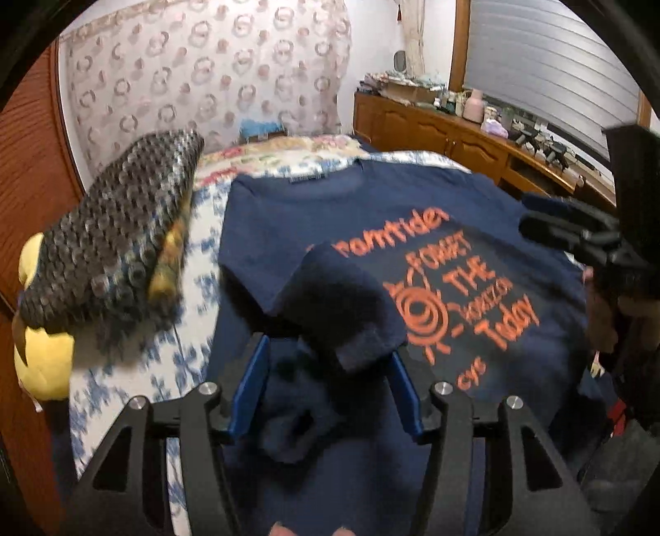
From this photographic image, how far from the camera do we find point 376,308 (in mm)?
114

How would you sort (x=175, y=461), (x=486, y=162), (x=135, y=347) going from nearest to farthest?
(x=175, y=461), (x=135, y=347), (x=486, y=162)

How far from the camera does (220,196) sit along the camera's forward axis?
34.8cm

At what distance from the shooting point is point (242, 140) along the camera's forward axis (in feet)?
5.90

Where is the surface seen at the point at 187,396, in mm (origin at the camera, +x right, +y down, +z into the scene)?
(-46, 40, 66)

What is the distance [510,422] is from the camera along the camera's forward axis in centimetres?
5.3

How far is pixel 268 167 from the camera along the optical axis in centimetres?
109.4

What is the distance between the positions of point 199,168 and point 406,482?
1.41 m

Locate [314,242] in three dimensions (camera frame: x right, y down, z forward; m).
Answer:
(-0.014, -0.031, 0.254)

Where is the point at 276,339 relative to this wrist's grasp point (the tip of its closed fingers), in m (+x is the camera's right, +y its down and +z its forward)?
(-0.035, 0.010, 0.035)

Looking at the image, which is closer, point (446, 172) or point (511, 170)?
point (446, 172)

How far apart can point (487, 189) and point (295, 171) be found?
0.33m

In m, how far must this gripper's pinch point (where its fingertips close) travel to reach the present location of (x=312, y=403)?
0.05

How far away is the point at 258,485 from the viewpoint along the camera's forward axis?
0.338ft

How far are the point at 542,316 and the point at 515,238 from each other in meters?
0.13

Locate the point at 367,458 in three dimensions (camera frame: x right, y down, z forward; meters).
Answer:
(0.023, 0.109, 0.119)

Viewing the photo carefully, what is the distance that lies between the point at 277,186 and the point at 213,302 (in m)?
0.19

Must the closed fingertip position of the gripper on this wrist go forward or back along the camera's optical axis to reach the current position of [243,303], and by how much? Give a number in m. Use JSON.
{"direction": "forward", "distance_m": 0.059}

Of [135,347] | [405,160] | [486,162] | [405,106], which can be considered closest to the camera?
[135,347]

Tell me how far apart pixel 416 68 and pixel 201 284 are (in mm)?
2353

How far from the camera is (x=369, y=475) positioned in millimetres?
111

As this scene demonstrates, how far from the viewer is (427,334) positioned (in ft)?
0.61

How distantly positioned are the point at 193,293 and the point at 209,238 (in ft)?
0.28

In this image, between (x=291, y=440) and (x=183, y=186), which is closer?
(x=291, y=440)

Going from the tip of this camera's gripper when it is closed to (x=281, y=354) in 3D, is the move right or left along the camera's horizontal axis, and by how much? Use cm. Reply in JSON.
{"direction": "left", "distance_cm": 3.1}

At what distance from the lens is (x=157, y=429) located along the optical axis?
0.06 m
